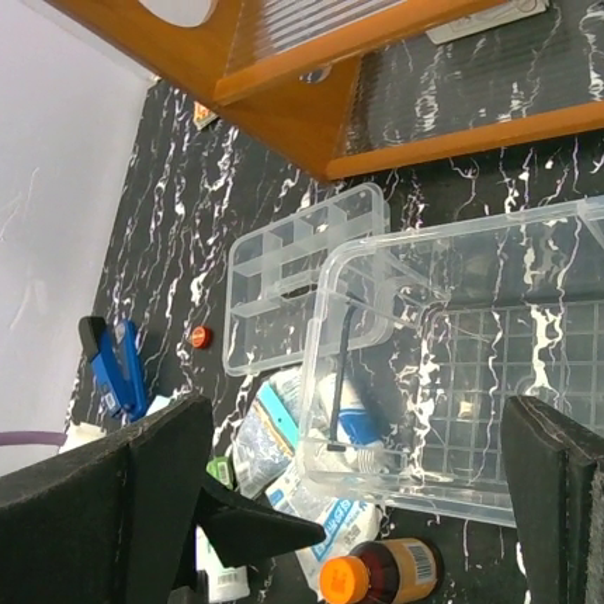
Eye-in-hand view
How far ahead of the fingertips, along the gripper's axis, is the small bottle at 382,575 in millimeters?
28 millimeters.
Give me the side offset to the small bottle at 382,575, measured from the fingertips. [millimeters]
7 millimeters right.
